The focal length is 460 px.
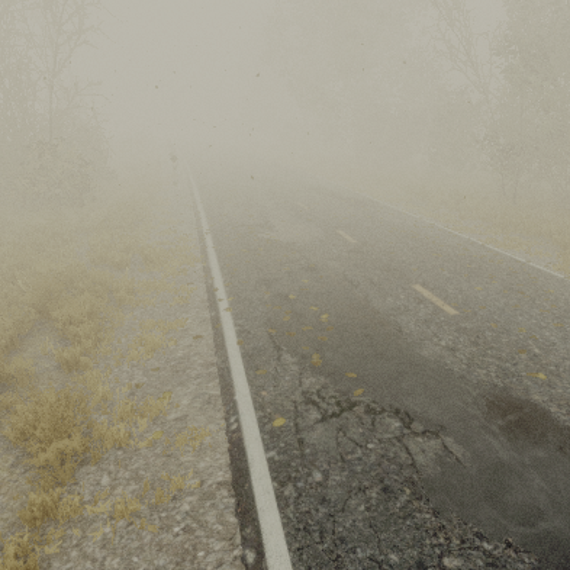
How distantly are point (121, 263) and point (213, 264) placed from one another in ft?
7.08

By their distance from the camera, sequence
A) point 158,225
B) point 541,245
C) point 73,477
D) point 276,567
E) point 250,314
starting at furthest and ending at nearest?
point 158,225, point 541,245, point 250,314, point 73,477, point 276,567

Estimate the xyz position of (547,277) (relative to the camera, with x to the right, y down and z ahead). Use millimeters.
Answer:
(5701, -160, 9398)

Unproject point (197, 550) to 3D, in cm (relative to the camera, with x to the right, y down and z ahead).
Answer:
(-67, 212, 394)

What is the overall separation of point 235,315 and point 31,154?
1251 centimetres

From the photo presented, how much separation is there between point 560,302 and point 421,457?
5.32 meters

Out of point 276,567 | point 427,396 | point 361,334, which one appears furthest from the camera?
point 361,334

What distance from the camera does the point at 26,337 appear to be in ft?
26.1

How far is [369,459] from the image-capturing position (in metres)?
4.49

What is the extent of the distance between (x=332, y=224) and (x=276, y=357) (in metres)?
8.41

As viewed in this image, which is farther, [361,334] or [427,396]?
[361,334]

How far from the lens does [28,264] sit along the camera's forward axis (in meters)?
11.1

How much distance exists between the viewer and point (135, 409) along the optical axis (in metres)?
5.86

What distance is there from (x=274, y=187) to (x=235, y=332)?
15.5 metres

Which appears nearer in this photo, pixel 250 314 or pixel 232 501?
pixel 232 501

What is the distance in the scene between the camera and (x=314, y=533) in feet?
12.5

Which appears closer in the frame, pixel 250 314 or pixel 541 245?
pixel 250 314

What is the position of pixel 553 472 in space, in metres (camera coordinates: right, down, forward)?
(2.48, 1.73, 4.06)

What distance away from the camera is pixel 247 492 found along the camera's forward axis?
171 inches

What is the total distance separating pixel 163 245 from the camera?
13193 mm

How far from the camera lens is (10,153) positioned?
688 inches

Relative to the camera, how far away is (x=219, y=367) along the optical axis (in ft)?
21.7

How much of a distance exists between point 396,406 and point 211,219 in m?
11.6
